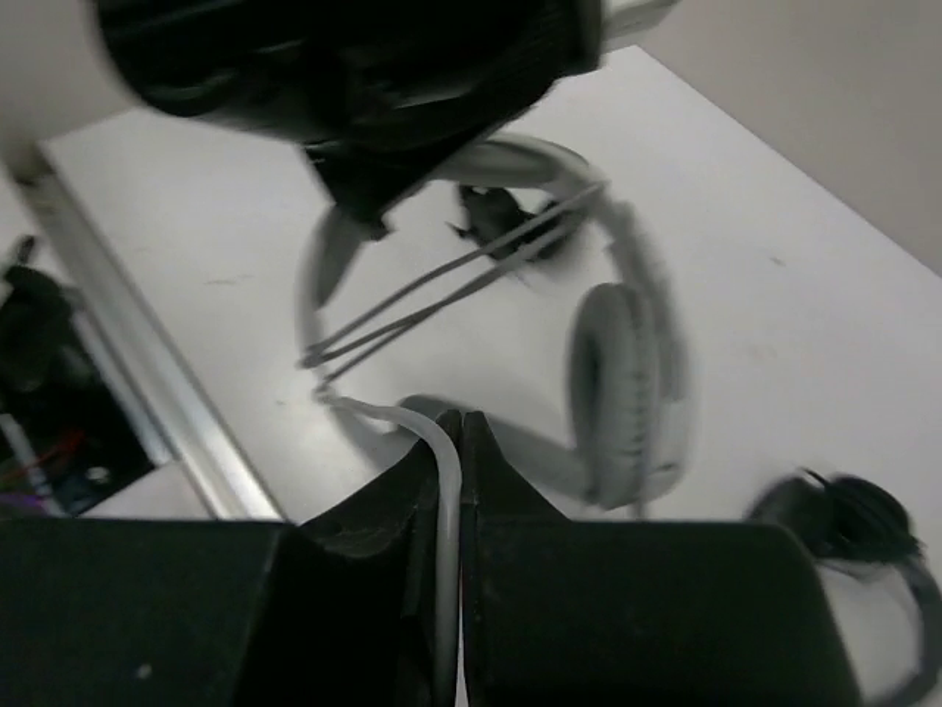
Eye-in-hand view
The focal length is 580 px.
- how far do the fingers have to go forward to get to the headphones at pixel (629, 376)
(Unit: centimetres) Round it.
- 9 cm.
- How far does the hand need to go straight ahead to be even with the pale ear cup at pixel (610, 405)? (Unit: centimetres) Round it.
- 9 cm.
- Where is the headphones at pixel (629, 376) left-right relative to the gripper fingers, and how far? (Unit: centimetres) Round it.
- Right by 8 cm.
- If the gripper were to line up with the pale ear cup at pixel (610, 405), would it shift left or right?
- Right.
